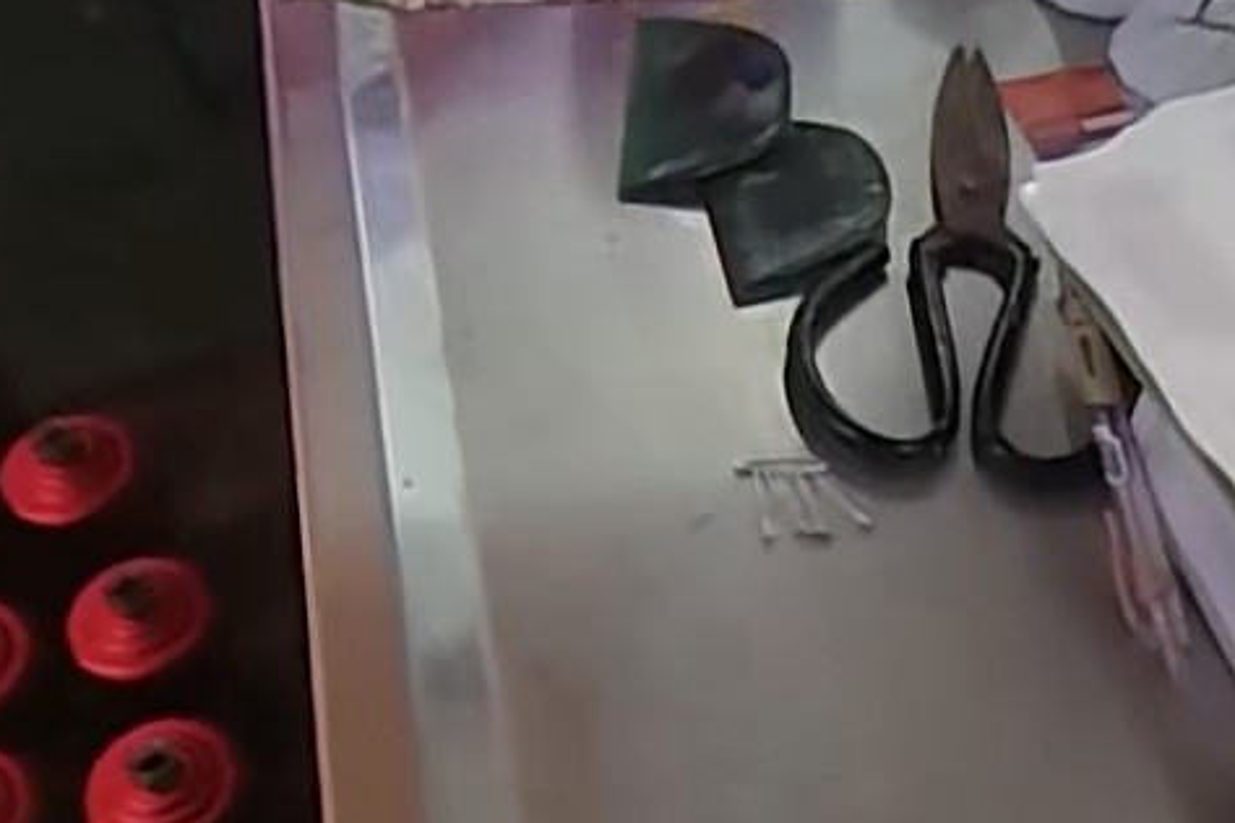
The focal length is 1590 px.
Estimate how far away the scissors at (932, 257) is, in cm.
51.0
